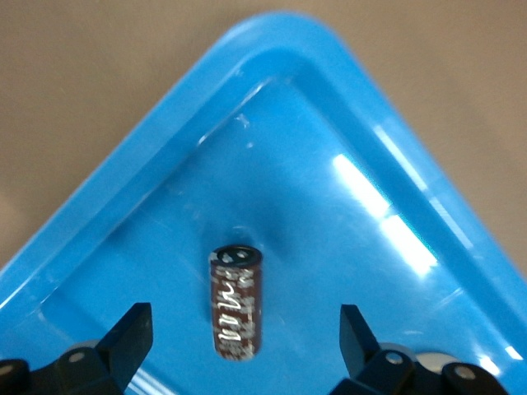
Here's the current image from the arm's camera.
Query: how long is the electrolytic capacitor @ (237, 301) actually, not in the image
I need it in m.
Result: 0.07
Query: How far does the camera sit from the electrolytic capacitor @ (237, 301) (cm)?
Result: 18
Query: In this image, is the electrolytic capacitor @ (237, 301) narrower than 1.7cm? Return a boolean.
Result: False
